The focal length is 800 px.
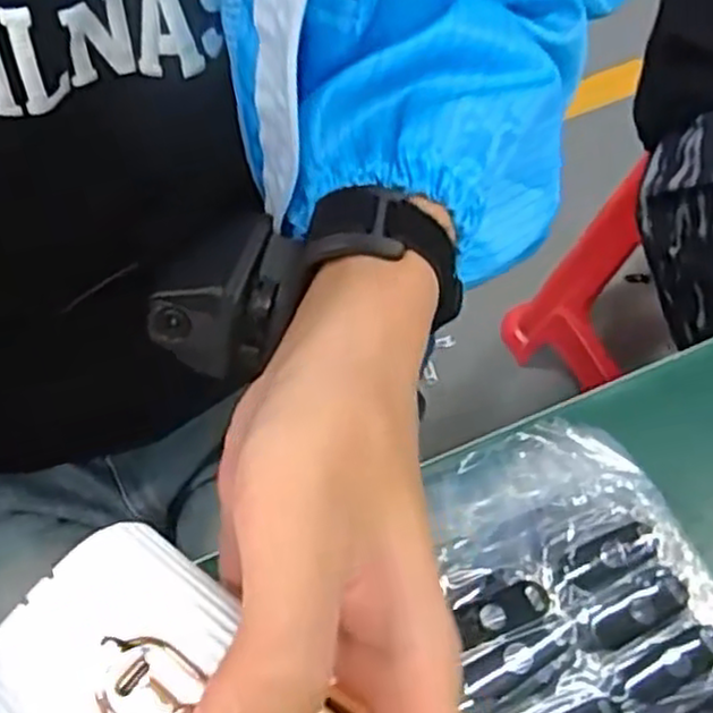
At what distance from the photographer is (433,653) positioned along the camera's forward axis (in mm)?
177

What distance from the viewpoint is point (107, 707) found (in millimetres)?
150

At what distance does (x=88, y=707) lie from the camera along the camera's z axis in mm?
152

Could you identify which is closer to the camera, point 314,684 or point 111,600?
point 314,684

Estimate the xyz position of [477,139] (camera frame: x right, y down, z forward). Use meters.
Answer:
(0.040, -0.071, 0.281)

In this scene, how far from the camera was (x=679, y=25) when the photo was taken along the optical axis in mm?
669

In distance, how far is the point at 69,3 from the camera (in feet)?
0.79

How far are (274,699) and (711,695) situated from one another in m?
0.19

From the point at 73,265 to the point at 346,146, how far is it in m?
0.17

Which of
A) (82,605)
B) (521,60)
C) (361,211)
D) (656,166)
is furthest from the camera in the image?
(656,166)

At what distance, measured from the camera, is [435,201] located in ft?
0.87

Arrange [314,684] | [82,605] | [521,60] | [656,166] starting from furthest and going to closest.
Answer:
[656,166], [521,60], [82,605], [314,684]

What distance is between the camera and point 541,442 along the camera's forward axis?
1.037ft

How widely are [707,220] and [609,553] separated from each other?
439mm

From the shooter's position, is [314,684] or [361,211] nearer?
[314,684]

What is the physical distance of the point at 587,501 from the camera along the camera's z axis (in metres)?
0.29

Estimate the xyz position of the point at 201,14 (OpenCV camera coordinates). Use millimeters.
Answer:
(-50, -106, 266)

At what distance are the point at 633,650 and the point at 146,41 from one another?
257mm

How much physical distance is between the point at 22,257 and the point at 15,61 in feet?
0.49

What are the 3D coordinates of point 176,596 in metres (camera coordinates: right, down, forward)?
(-0.039, 0.052, 0.165)

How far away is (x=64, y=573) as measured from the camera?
0.17m

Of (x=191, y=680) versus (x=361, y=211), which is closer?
(x=191, y=680)

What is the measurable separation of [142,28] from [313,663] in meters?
0.21
